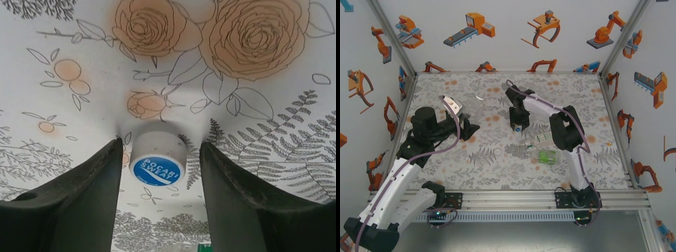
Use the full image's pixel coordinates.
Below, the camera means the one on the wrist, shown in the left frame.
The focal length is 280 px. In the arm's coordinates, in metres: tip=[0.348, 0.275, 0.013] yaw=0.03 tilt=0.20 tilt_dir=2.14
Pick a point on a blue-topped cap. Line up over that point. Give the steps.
Blue-topped cap: at (158, 167)
Going straight down, the gripper lands at: (160, 146)
Error right in the picture: about 0.000 m
Error up in the picture: about -0.001 m
Picture right, in the arm's axes = (cos(yaw), sin(yaw)) = (cos(0.03), sin(0.03)) = (1.000, 0.030)
Picture up, in the arm's axes = (-sin(yaw), cos(yaw)) = (-0.030, 1.000)
Move = error right * picture right + error up * picture up = 0.000 * (1.000, 0.030) + (-0.001) * (-0.030, 1.000) = (0.000, -0.001) m
Target = tip + move = (0.348, 0.275) + (0.000, -0.001) = (0.348, 0.274) m
Length of the move = sqrt(0.000^2 + (-0.001)^2) = 0.001 m
Lined up already (within 0.02 m)? 0.001 < 0.02, so yes
